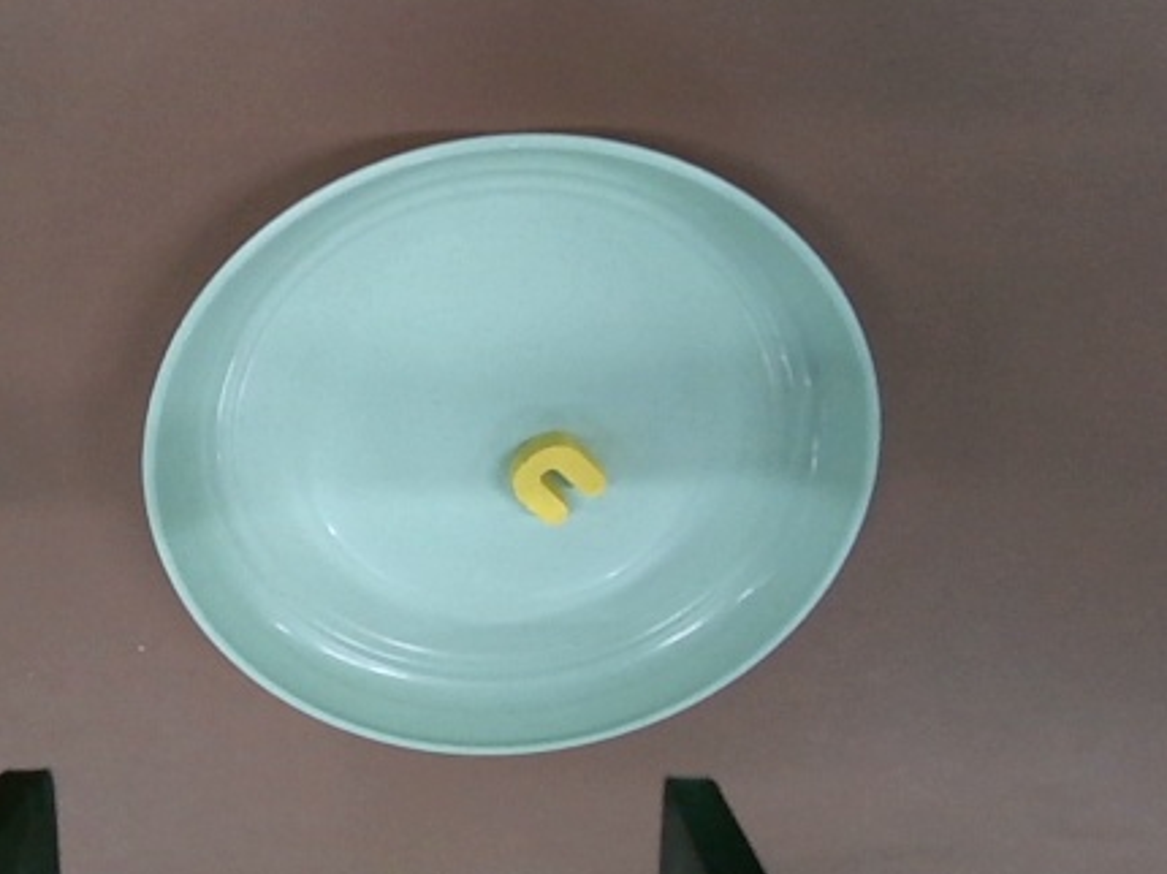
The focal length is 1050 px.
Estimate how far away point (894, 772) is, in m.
0.384
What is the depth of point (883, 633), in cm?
34.9
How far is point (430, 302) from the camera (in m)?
0.277
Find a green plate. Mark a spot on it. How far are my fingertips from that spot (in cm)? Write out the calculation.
Where the fingertips would meet: pixel (368, 802), depth ≈ 16.4 cm
Green plate: pixel (381, 332), depth ≈ 28.1 cm
Ahead = object depth − fingertip depth = 28.1 − 16.4 = 11.7 cm
Right of the fingertips ≈ -0.4 cm
Down from the fingertips ≈ -8.3 cm
Straight-line distance = √(ahead² + right² + down²) = √(11.7² + (-0.4)² + (-8.3)²) = 14.4 cm
